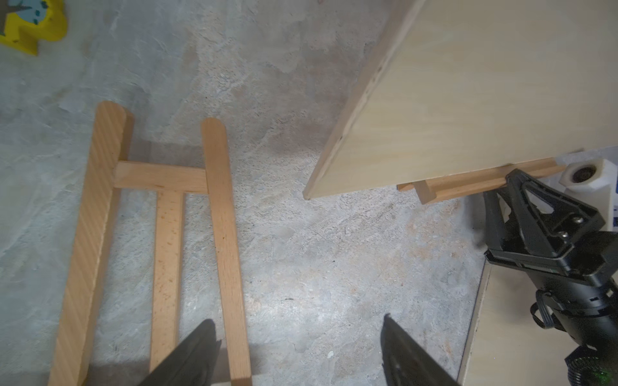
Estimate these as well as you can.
For the fingertips to meet the wooden easel @ x=112, y=173, what sideways, vertical and forward/back shift is required?
Options: right: 13 centimetres; down: 4 centimetres; forward: 8 centimetres | left: 13 centimetres; down: 4 centimetres; forward: 8 centimetres | left: 13 centimetres; up: 4 centimetres; forward: 8 centimetres | right: 13 centimetres; up: 4 centimetres; forward: 8 centimetres
left: 13 centimetres; up: 4 centimetres; forward: 8 centimetres
